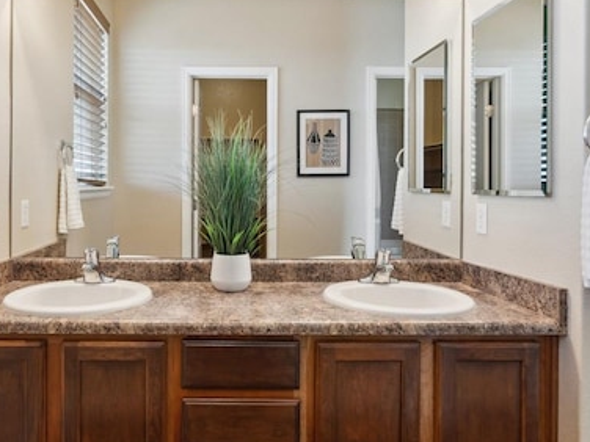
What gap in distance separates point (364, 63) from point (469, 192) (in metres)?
0.68

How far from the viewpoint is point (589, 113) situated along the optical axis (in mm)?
1450

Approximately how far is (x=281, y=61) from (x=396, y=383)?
4.26 ft

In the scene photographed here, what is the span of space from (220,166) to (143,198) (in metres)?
0.41

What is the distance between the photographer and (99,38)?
1943 millimetres

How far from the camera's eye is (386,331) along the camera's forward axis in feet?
4.92

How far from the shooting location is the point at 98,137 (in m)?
1.99

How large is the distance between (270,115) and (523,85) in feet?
2.96

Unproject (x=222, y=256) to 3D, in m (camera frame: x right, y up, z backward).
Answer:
(-0.28, -0.13, -1.81)

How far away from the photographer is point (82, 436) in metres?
1.41

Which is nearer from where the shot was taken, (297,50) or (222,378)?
(222,378)

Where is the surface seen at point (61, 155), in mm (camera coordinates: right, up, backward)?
(-991, 276, -1947)

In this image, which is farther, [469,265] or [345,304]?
[469,265]

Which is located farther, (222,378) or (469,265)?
(469,265)

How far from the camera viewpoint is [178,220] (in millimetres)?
1991

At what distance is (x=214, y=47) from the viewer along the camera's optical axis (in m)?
1.96

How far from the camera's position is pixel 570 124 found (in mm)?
1499

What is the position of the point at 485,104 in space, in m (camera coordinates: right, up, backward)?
(0.70, 0.44, -1.91)

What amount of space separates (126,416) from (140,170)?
981mm

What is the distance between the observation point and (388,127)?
212 cm

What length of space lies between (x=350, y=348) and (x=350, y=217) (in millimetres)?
737
